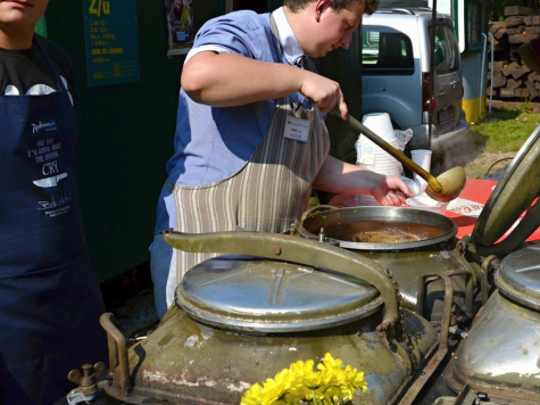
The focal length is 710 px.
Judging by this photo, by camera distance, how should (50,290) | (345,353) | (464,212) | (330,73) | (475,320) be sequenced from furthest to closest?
1. (330,73)
2. (464,212)
3. (50,290)
4. (475,320)
5. (345,353)

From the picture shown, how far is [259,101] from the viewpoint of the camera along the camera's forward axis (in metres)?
2.11

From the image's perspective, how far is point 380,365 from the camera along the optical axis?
133 centimetres

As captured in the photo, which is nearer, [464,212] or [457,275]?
[457,275]

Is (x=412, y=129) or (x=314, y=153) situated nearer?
(x=314, y=153)

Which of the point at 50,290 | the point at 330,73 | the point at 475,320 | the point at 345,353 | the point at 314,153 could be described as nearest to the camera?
the point at 345,353

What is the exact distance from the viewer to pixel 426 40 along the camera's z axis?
874 cm

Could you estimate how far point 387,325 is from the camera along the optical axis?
1.35 metres

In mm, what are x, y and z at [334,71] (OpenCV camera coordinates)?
(720, -1458, 7843)

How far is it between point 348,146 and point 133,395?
7.11 meters

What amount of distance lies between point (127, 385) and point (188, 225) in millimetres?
890

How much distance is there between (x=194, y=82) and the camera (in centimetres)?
194

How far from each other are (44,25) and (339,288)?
3.36 meters

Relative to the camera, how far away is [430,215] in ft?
6.81

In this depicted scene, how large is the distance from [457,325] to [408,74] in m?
7.39

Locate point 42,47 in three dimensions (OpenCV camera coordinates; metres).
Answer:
(-0.64, -0.43, 1.97)

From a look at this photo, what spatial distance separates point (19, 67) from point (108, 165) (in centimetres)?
306

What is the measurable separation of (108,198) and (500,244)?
11.2 ft

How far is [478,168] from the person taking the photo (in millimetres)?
9824

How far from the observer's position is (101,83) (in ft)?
15.4

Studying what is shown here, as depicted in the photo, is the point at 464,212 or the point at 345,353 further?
the point at 464,212

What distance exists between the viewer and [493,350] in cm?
141

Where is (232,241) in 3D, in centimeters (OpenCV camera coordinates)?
(-8, 8, 153)
